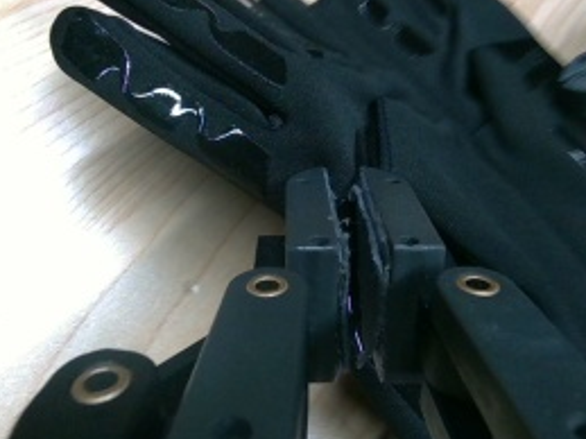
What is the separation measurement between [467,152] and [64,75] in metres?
0.136

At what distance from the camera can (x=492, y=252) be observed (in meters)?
0.152

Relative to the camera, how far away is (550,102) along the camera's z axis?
20.1 cm

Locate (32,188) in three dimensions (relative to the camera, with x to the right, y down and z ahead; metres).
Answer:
(-0.069, -0.008, 0.132)

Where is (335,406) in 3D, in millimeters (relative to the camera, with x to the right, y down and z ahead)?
(12, 51, 134)

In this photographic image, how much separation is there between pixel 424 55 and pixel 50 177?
0.145 m

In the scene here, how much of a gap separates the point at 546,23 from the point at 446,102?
4.50 inches

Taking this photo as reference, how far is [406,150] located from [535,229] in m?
0.056

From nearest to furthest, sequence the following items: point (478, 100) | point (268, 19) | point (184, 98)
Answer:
point (184, 98)
point (268, 19)
point (478, 100)

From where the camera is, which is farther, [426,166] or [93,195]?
[426,166]

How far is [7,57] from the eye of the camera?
145 mm

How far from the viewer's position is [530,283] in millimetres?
162

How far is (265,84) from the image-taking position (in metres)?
0.135

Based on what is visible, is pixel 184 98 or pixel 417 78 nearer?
pixel 184 98

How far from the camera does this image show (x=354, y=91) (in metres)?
0.166

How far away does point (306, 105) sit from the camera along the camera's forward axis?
13.5 cm

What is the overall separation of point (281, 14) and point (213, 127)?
0.261 feet

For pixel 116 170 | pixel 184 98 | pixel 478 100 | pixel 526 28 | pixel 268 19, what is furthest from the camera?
pixel 526 28

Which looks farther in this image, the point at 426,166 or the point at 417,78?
the point at 417,78

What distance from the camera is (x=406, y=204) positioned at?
0.093 meters

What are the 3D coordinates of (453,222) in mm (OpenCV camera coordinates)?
(50, 1, 150)

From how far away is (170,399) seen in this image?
0.201 ft

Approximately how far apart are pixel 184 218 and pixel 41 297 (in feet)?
0.136
